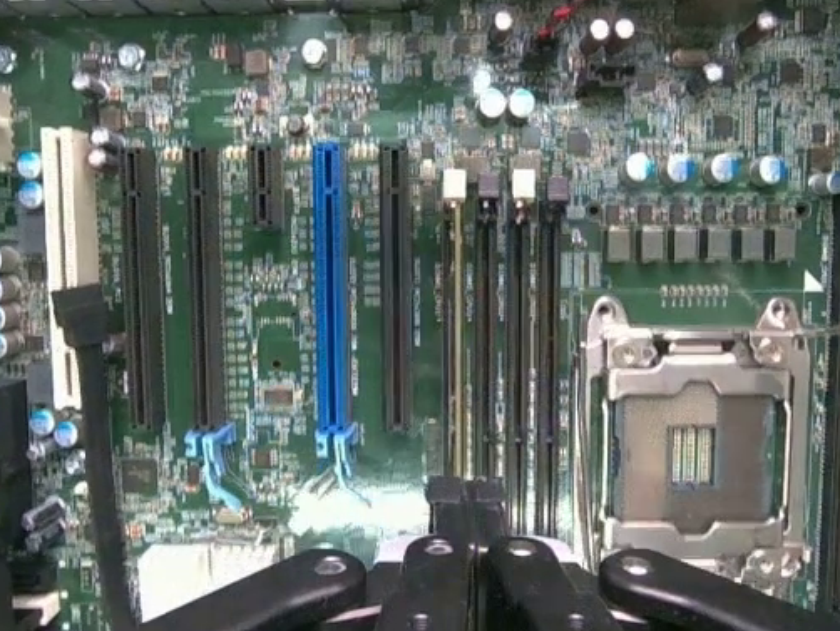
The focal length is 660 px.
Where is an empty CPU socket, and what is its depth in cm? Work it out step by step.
Position in the image: (693, 447)
Edge pixels: (595, 439), (808, 445)
Apparent span = sqrt((808 - 595)**2 + (445 - 439)**2) = 213 px
Real span ~ 7.0 cm
Distance = focal length * real span / apparent span = 660 * 7.0 / 213 = 21.7 cm
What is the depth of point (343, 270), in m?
0.207
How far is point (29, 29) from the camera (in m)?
0.209
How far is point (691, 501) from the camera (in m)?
0.214
